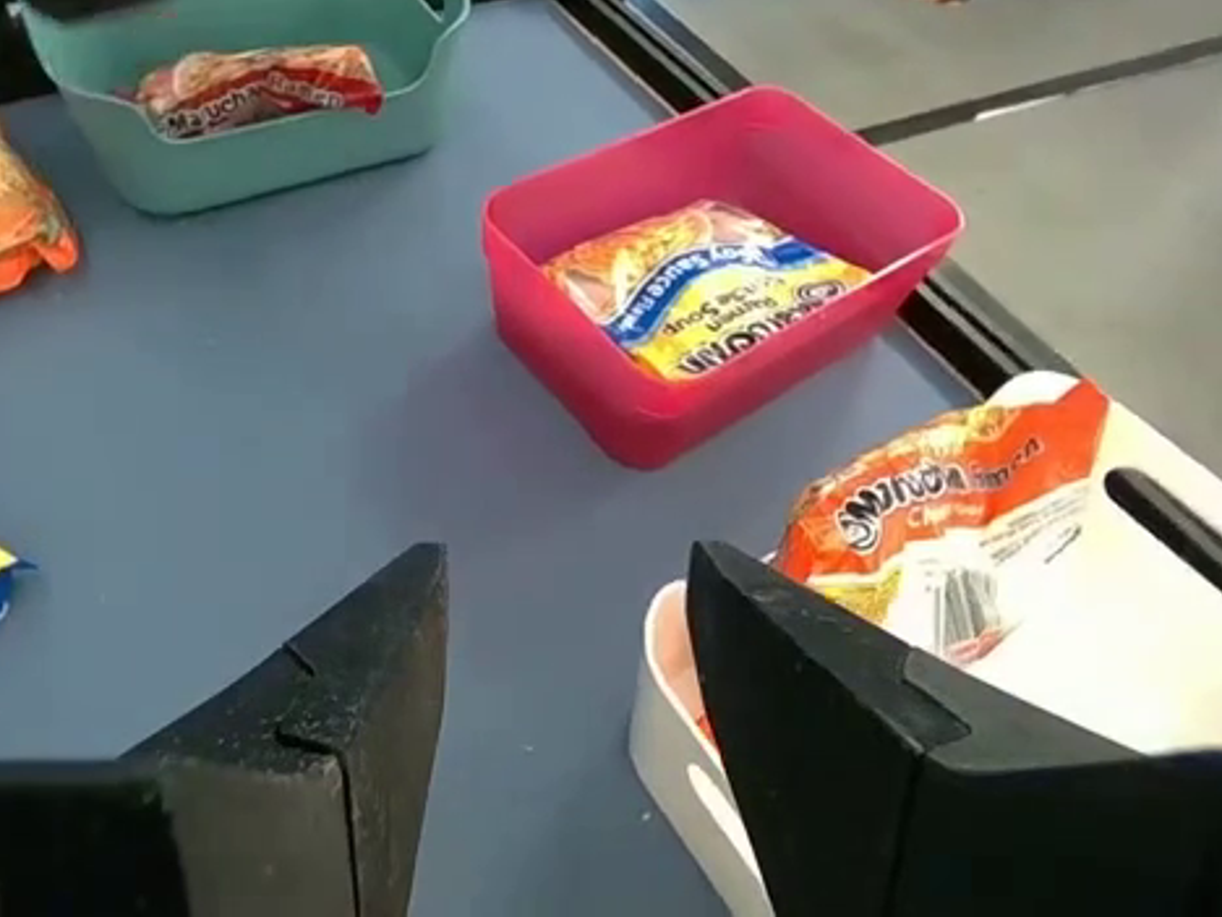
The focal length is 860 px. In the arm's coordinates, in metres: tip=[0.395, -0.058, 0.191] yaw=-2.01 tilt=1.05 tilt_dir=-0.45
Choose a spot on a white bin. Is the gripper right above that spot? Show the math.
White bin: at (1139, 630)
Where the gripper would land: (534, 906)
Offset right in the image ~ 0.212 m
Offset up in the image ~ 0.081 m
Image right, in the arm's axes = (cos(yaw), sin(yaw)) = (cos(-2.01), sin(-2.01)) = (-0.425, -0.905)
Image up, in the arm's axes = (-sin(yaw), cos(yaw)) = (0.905, -0.425)
Move = offset right * image right + offset up * image up = 0.212 * (-0.425, -0.905) + 0.081 * (0.905, -0.425) = (-0.017, -0.226) m
New position = tip + move = (0.395, -0.058) + (-0.017, -0.226) = (0.378, -0.284) m
Length of the move = sqrt((-0.017)**2 + (-0.226)**2) = 0.227 m
Lined up (within 0.02 m)? 0.227 >= 0.02, so no
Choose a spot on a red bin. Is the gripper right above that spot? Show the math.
Red bin: at (638, 406)
Where the gripper would land: (534, 906)
Offset right in the image ~ 0.041 m
Offset up in the image ~ 0.160 m
Image right, in the arm's axes = (cos(yaw), sin(yaw)) = (cos(-2.01), sin(-2.01)) = (-0.425, -0.905)
Image up, in the arm's axes = (-sin(yaw), cos(yaw)) = (0.905, -0.425)
Move = offset right * image right + offset up * image up = 0.041 * (-0.425, -0.905) + 0.160 * (0.905, -0.425) = (0.127, -0.105) m
New position = tip + move = (0.395, -0.058) + (0.127, -0.105) = (0.522, -0.163) m
Length of the move = sqrt(0.127**2 + (-0.105)**2) = 0.165 m
Lined up (within 0.02 m)? 0.165 >= 0.02, so no
